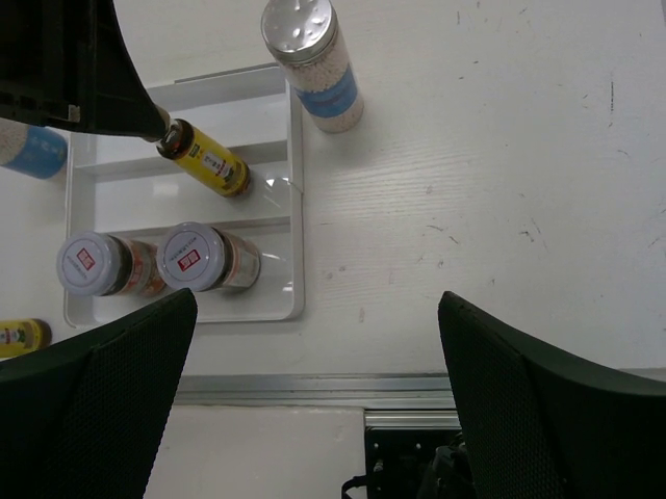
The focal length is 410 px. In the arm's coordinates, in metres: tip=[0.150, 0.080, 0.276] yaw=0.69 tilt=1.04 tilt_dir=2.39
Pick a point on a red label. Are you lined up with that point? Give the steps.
Red label: at (190, 259)
Where the gripper would land if lowered vertically: (388, 308)
Offset right in the image ≈ -0.159 m
Offset up in the image ≈ 0.041 m
Image right, in the arm's axes = (cos(yaw), sin(yaw)) = (cos(0.69), sin(0.69)) = (0.771, 0.637)
Image up, in the arm's axes = (-sin(yaw), cos(yaw)) = (-0.637, 0.771)
Move = offset right * image right + offset up * image up = -0.159 * (0.771, 0.637) + 0.041 * (-0.637, 0.771) = (-0.149, -0.070) m
Goal = tip + move = (0.150, 0.080) + (-0.149, -0.070) = (0.001, 0.010) m
Length of the move = sqrt((-0.149)^2 + (-0.070)^2) = 0.165 m
Lined up (within 0.02 m)? 0.165 >= 0.02, so no
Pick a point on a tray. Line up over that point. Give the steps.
Tray: at (128, 192)
Where the gripper would land if lowered vertically: (388, 308)
Offset right in the image ≈ -0.305 m
Offset up in the image ≈ 0.136 m
Image right, in the arm's axes = (cos(yaw), sin(yaw)) = (cos(0.69), sin(0.69)) = (0.771, 0.637)
Image up, in the arm's axes = (-sin(yaw), cos(yaw)) = (-0.637, 0.771)
Move = offset right * image right + offset up * image up = -0.305 * (0.771, 0.637) + 0.136 * (-0.637, 0.771) = (-0.322, -0.089) m
Goal = tip + move = (0.150, 0.080) + (-0.322, -0.089) = (-0.172, -0.009) m
Length of the move = sqrt((-0.322)^2 + (-0.089)^2) = 0.334 m
Already lined up (within 0.02 m)? 0.334 >= 0.02, so no
